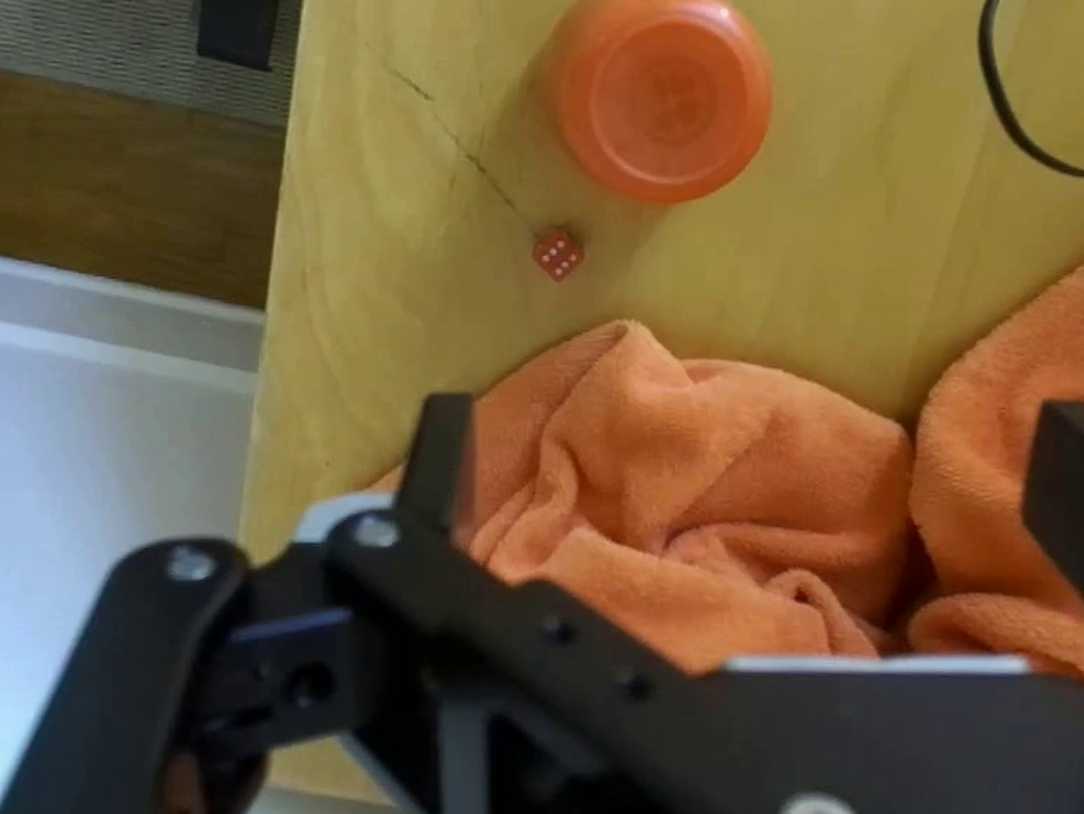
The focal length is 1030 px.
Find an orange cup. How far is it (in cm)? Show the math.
Location: (657, 80)
Edge pixels: (562, 137), (758, 39)
Apparent size = sqrt((758 - 562)^2 + (137 - 39)^2) = 219 px
True size: about 6.0 cm
Distance = focal length * true size / apparent size = 1030 * 6.0 / 219 = 28.2 cm
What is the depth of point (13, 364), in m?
1.043
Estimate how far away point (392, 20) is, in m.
0.393
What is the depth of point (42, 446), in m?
0.939
